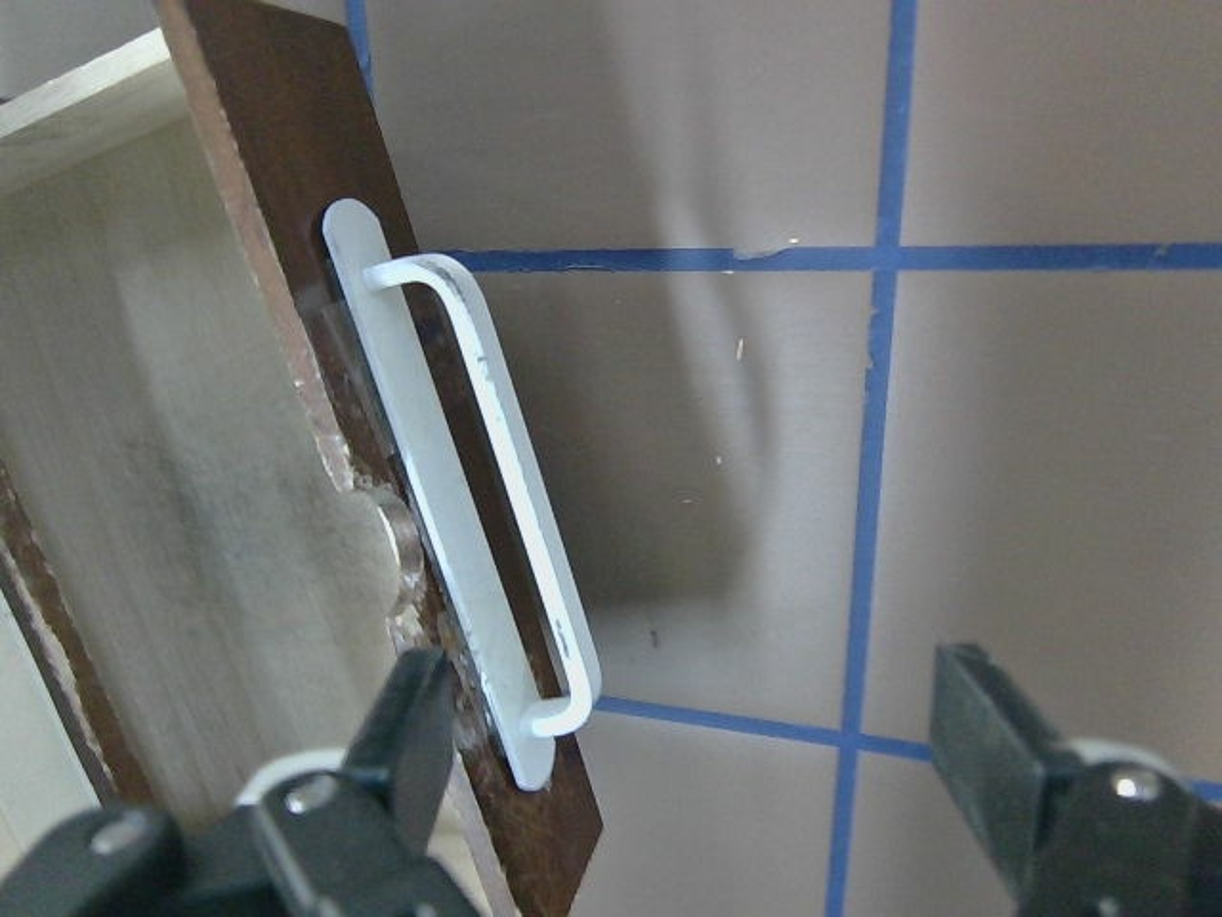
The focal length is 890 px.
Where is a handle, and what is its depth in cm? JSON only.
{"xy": [371, 277], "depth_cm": 26.8}
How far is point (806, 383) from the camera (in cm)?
39.3
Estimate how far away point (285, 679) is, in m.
0.377
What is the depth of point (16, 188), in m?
0.324
